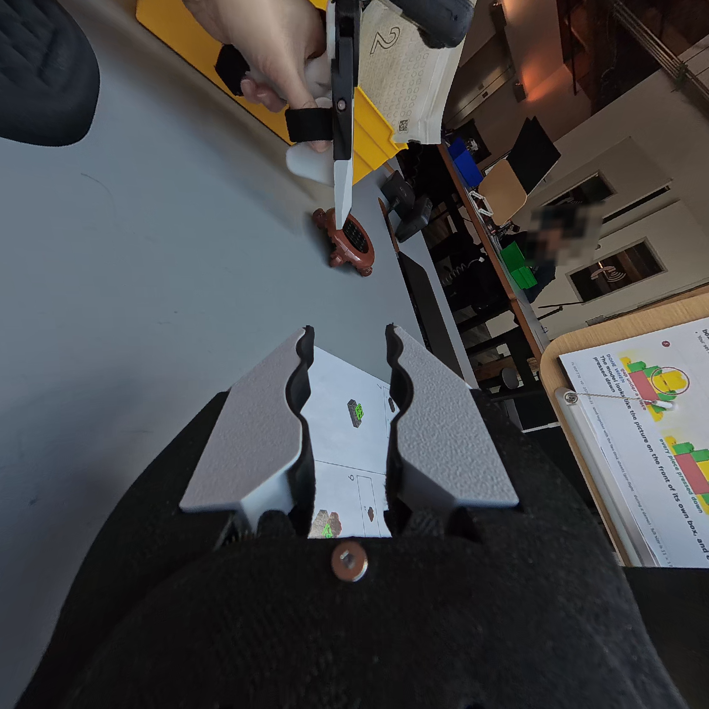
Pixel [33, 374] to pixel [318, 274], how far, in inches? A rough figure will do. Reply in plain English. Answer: The Euclidean distance from pixel [33, 374] to pixel [318, 274] measures 9 in.
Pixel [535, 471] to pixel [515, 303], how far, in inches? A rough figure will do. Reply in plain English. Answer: The Euclidean distance from pixel [535, 471] to pixel [515, 303] measures 66 in.
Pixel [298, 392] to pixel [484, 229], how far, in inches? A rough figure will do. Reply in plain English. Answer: The Euclidean distance from pixel [298, 392] to pixel [484, 229] measures 77 in.
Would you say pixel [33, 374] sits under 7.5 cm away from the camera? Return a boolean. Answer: false
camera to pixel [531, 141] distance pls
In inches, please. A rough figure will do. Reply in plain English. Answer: The distance between the lens and pixel [531, 141] is 63 in.
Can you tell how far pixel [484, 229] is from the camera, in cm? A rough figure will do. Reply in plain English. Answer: The camera sees pixel [484, 229] at a depth of 173 cm.
